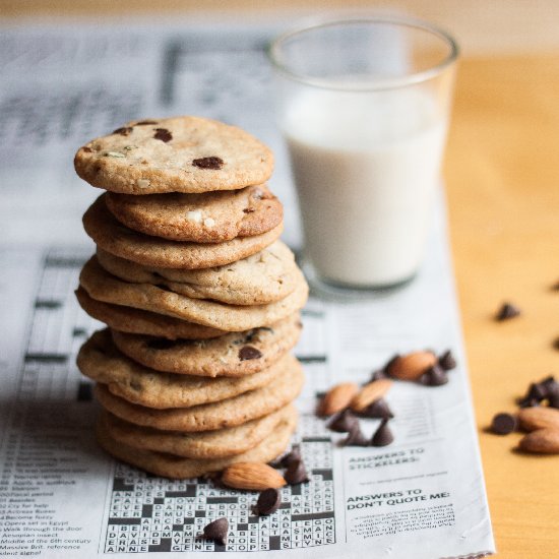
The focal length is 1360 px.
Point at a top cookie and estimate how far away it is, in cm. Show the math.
Location: (174, 158)
Edges: (74, 160), (271, 156)
Span in pixels = √((271 - 74)² + (160 - 156)²) = 197 px
Real span ≈ 6.5 cm
Depth = focal length × real span / span in pixels = 1360 × 6.5 / 197 = 44.9 cm
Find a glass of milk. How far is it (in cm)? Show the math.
Location: (364, 142)
Edges: (364, 18), (364, 289)
Span in pixels = 289 - 18 = 271 px
Real span ≈ 11.3 cm
Depth = focal length × real span / span in pixels = 1360 × 11.3 / 271 = 56.7 cm
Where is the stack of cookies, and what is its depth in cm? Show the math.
Location: (190, 297)
Edges: (172, 120), (205, 471)
Span in pixels = √((205 - 172)² + (471 - 120)²) = 353 px
Real span ≈ 11.8 cm
Depth = focal length × real span / span in pixels = 1360 × 11.8 / 353 = 45.5 cm
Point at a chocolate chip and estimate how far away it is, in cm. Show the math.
Location: (377, 410)
Edges: (359, 413), (390, 410)
Span in pixels = √((390 - 359)² + (413 - 410)²) = 31 px
Real span ≈ 1.2 cm
Depth = focal length × real span / span in pixels = 1360 × 1.2 / 31 = 52.6 cm
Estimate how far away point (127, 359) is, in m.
0.472
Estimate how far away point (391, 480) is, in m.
0.475
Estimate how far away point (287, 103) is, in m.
0.567
